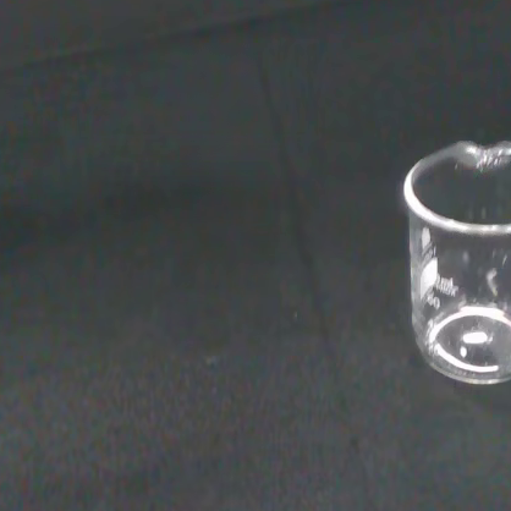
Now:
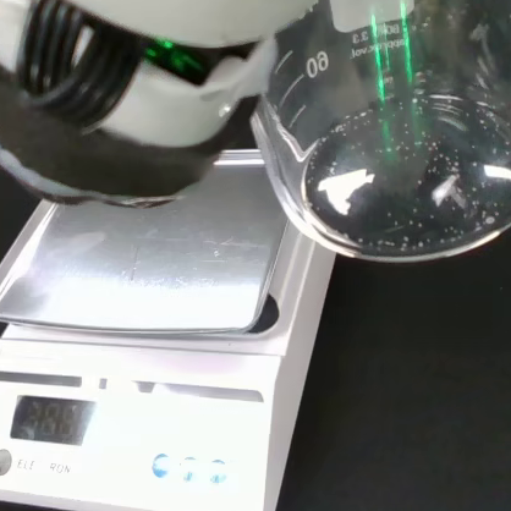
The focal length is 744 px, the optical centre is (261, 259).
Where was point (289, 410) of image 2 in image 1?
out of view
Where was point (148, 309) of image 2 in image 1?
out of view
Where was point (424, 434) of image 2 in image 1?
out of view
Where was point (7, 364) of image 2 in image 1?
out of view
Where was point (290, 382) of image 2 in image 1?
out of view
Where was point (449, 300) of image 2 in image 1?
out of view
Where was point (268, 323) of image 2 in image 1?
out of view
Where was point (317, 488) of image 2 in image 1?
out of view
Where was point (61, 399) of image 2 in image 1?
out of view
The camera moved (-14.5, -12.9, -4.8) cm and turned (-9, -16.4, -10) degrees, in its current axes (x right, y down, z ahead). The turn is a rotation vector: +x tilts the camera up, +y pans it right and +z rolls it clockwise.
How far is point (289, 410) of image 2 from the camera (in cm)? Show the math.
Match in image 1: out of view, so can't triangulate
Depth by eye ~ 42.1 cm
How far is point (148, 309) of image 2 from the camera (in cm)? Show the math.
Match in image 1: out of view, so can't triangulate
Depth by eye ~ 42.8 cm
